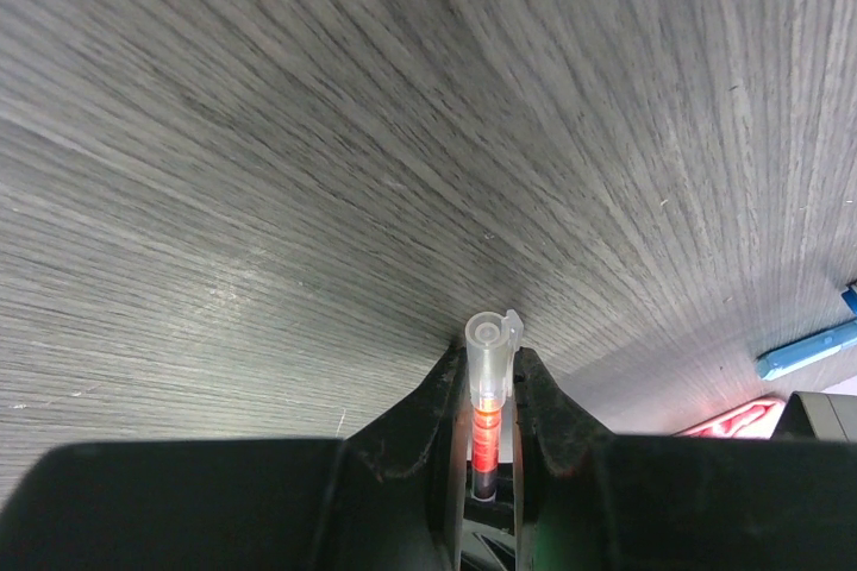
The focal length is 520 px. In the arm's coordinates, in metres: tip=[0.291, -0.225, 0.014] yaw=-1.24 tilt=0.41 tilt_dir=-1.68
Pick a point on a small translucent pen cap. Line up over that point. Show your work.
Small translucent pen cap: at (492, 330)
Going straight down, the gripper lands at: (482, 343)
Offset right in the image ≈ 0.001 m
Offset up in the image ≈ 0.018 m
Image right, in the arm's axes = (cos(yaw), sin(yaw)) = (cos(-1.24), sin(-1.24)) = (0.325, -0.946)
Image up, in the arm's axes = (-sin(yaw), cos(yaw)) = (0.946, 0.325)
Move = offset right · image right + offset up · image up = 0.001 · (0.325, -0.946) + 0.018 · (0.946, 0.325) = (0.017, 0.005) m
Target = tip + move = (0.291, -0.225) + (0.017, 0.005) = (0.308, -0.220) m
Length of the move = √(0.017² + 0.005²) = 0.018 m
Lined up already (within 0.02 m)? 0.018 < 0.02, so yes
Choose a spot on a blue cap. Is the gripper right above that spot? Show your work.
Blue cap: at (849, 296)
Going straight down, the gripper lands at: (482, 343)
Offset right in the image ≈ 0.177 m
Offset up in the image ≈ -0.067 m (as if seen from straight overhead; perspective puts the point's pixel above the landing spot)
Image right, in the arm's axes = (cos(yaw), sin(yaw)) = (cos(-1.24), sin(-1.24)) = (0.325, -0.946)
Image up, in the arm's axes = (-sin(yaw), cos(yaw)) = (0.946, 0.325)
Move = offset right · image right + offset up · image up = 0.177 · (0.325, -0.946) + (-0.067) · (0.946, 0.325) = (-0.006, -0.189) m
Target = tip + move = (0.291, -0.225) + (-0.006, -0.189) = (0.285, -0.414) m
Length of the move = √((-0.006)² + (-0.189)²) = 0.189 m
Lined up (within 0.02 m)? 0.189 ≥ 0.02, so no
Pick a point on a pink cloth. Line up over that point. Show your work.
Pink cloth: at (748, 421)
Going straight down, the gripper lands at: (482, 343)
Offset right in the image ≈ 0.265 m
Offset up in the image ≈ -0.358 m
Image right, in the arm's axes = (cos(yaw), sin(yaw)) = (cos(-1.24), sin(-1.24)) = (0.325, -0.946)
Image up, in the arm's axes = (-sin(yaw), cos(yaw)) = (0.946, 0.325)
Move = offset right · image right + offset up · image up = 0.265 · (0.325, -0.946) + (-0.358) · (0.946, 0.325) = (-0.253, -0.367) m
Target = tip + move = (0.291, -0.225) + (-0.253, -0.367) = (0.038, -0.592) m
Length of the move = √((-0.253)² + (-0.367)²) = 0.446 m
Lined up already (within 0.02 m)? 0.446 ≥ 0.02, so no
